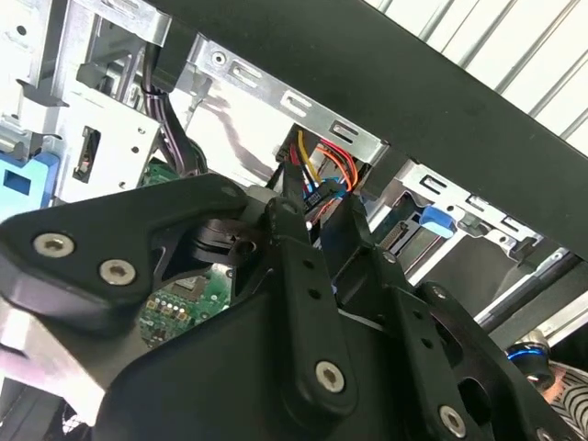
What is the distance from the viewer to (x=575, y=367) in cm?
70.6

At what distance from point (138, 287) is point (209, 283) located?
338 mm

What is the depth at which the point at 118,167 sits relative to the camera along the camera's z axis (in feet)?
0.537

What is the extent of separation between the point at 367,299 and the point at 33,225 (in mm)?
85

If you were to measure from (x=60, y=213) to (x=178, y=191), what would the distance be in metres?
0.031

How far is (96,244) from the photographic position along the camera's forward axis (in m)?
0.070

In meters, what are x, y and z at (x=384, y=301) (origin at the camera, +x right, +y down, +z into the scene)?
(0.025, 0.023, 0.100)

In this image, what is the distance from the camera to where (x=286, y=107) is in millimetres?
141

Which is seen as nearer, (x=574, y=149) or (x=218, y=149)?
(x=574, y=149)

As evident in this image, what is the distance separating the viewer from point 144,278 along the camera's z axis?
0.069 m

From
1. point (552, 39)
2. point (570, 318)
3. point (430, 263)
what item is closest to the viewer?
point (430, 263)

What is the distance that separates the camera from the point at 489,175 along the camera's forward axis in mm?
149

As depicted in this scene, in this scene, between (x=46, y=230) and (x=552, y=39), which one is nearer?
(x=46, y=230)

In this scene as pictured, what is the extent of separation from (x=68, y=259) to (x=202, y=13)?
9.5cm

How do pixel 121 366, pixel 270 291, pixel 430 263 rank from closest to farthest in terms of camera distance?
pixel 121 366 < pixel 270 291 < pixel 430 263

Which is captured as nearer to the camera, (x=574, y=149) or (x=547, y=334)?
(x=574, y=149)

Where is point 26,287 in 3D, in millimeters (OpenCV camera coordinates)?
(-45, 12, 61)

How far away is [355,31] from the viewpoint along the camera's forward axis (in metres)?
0.122

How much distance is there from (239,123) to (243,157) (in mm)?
32

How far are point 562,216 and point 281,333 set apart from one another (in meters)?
0.151

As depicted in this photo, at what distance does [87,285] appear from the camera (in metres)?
0.062

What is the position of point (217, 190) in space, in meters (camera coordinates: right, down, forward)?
(-0.022, -0.008, 0.108)

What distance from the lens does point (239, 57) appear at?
0.131 meters
